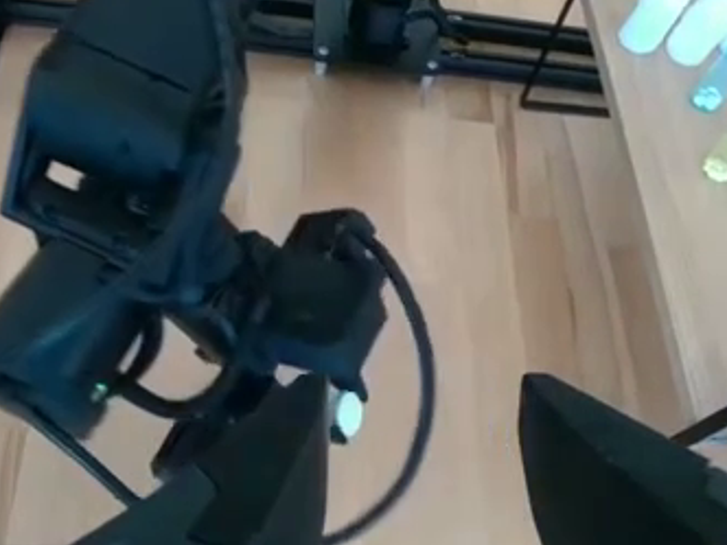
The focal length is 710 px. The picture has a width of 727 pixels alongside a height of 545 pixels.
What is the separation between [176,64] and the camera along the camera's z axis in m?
0.257

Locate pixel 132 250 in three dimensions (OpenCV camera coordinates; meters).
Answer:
(-0.090, -0.008, 0.272)

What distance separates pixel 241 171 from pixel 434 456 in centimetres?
29.6

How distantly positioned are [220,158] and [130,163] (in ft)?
0.110

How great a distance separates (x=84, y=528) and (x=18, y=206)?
0.272 metres

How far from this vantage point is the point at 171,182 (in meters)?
0.266

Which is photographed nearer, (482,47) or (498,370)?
(498,370)

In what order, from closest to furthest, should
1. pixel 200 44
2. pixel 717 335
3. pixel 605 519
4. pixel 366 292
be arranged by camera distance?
pixel 605 519 < pixel 200 44 < pixel 366 292 < pixel 717 335

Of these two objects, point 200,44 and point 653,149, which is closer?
point 200,44

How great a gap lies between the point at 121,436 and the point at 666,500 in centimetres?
48.0

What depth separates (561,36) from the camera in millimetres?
758

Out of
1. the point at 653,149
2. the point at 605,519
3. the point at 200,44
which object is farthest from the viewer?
the point at 653,149

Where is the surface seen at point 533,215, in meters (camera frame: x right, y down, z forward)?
(0.158, -0.053, 0.660)

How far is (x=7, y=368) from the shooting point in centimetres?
25.7

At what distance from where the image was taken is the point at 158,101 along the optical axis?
25.4cm

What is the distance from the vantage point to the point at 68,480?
1.541 ft

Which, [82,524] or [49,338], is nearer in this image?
[49,338]

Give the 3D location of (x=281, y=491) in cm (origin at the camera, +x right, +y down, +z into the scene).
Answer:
(-0.8, 2.2, 7.1)

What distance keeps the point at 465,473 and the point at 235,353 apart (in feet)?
0.867

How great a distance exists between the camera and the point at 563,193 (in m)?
0.681

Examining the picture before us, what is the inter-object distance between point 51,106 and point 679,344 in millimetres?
377

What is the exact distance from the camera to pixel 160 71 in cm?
25.6

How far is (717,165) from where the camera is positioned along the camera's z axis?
51.2cm
